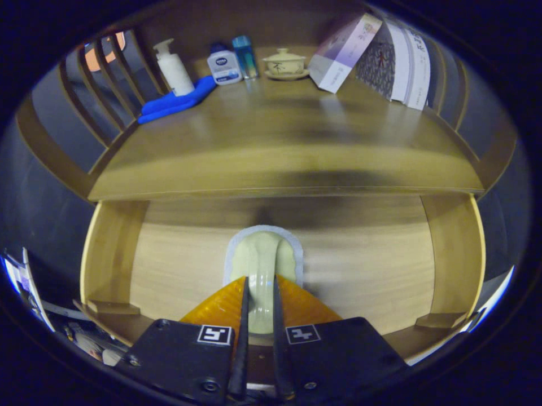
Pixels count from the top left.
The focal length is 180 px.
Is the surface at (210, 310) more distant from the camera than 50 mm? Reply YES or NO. YES
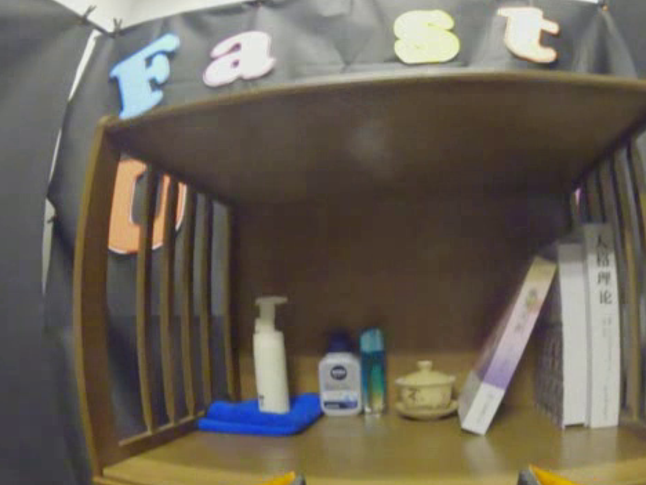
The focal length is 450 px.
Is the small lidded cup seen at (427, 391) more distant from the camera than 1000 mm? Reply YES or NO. NO
